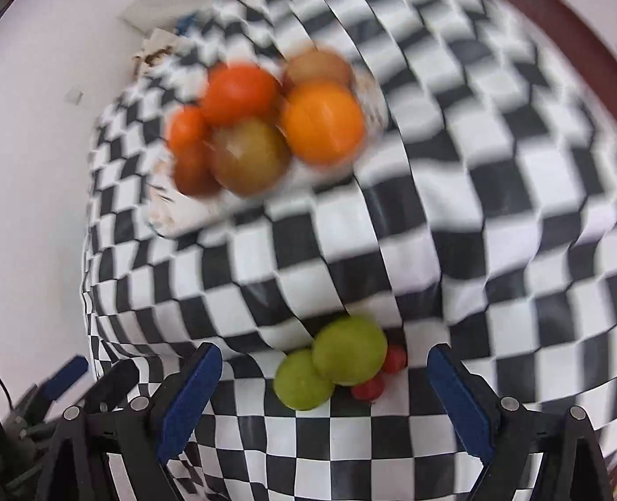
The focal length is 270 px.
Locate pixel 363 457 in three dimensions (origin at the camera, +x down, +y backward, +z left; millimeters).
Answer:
(180, -185, -46)

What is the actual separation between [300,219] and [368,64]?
0.178 metres

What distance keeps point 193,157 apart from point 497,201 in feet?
0.802

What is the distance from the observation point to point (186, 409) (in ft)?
0.244

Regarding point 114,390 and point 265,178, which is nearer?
point 114,390

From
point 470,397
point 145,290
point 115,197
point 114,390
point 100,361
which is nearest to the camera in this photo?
point 470,397

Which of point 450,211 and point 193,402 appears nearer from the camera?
point 193,402

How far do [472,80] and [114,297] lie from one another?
441 mm

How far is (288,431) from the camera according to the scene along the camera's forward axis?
8.94 inches

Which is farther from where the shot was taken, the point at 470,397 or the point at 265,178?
the point at 265,178

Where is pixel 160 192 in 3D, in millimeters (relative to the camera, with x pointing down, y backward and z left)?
(-73, -293, 180)

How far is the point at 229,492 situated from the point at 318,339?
27.1cm

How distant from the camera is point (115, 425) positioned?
0.054m

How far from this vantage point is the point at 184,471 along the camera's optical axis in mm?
283

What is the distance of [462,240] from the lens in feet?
0.507

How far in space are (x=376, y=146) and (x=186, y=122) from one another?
196 millimetres

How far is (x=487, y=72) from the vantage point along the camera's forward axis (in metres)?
0.150

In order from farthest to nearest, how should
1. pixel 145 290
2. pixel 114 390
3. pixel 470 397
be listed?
pixel 145 290 → pixel 114 390 → pixel 470 397

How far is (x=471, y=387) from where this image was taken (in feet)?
0.233

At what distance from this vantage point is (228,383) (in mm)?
281

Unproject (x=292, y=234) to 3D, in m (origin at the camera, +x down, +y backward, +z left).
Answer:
(-0.012, -0.207, 0.012)

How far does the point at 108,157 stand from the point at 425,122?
1.382 feet

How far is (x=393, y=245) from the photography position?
17.9 cm
